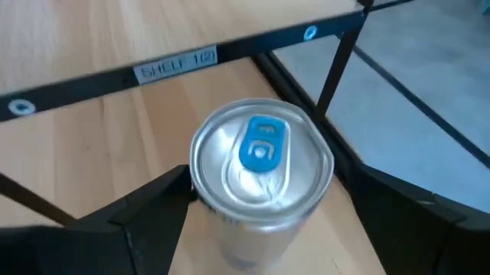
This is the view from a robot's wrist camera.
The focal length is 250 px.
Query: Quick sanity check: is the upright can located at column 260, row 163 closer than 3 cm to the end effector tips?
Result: Yes.
